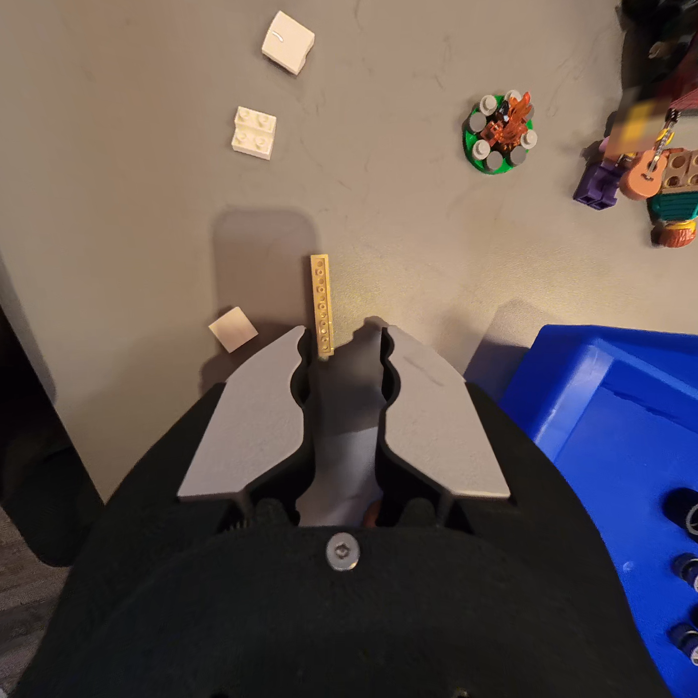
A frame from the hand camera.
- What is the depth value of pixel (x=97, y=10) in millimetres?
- approx. 118 millimeters
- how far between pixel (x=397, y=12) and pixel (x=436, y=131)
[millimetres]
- approx. 49 millimeters
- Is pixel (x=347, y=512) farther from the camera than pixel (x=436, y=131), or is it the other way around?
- pixel (x=347, y=512)
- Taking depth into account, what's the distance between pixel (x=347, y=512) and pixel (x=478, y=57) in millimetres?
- approx. 234 millimeters
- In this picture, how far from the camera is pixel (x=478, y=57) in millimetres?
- approx. 132 millimeters
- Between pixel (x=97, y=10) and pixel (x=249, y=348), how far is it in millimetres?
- approx. 148 millimeters
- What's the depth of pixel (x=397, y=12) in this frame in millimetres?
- approx. 127 millimeters
